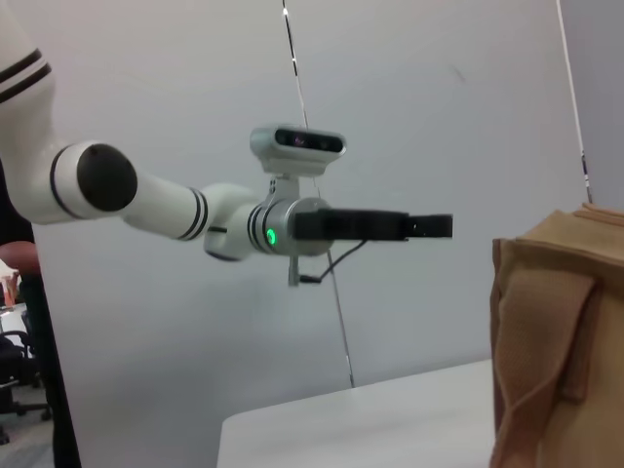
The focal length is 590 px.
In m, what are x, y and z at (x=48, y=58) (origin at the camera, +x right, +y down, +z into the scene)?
(-0.371, -0.242, 0.819)

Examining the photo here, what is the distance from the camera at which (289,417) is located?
0.780 metres

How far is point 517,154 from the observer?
875mm

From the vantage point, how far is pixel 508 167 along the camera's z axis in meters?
0.875

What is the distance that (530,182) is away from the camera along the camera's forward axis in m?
0.879

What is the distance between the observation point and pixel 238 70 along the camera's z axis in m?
0.839

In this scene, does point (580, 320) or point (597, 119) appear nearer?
point (580, 320)

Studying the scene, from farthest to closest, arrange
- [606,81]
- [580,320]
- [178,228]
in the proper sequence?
[606,81]
[178,228]
[580,320]

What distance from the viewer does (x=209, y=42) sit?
83.5cm

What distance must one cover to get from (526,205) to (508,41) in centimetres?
23.9

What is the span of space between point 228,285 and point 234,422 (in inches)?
7.43

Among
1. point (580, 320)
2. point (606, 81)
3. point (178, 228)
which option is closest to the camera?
point (580, 320)

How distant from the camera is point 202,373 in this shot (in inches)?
33.53

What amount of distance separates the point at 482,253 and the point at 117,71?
0.584 metres

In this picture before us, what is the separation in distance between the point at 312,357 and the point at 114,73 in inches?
19.26

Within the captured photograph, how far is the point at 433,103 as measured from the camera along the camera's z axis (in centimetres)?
86.1

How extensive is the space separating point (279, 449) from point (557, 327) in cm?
46.8

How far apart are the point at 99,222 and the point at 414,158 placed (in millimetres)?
459

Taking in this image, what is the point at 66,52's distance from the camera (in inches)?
32.27

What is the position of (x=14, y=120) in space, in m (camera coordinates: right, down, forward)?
(-0.242, -0.091, 0.474)

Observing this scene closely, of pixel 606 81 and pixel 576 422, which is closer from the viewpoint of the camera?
pixel 576 422

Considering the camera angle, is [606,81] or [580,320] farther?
[606,81]

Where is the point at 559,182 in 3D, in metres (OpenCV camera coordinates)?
(0.356, -0.078, 0.881)
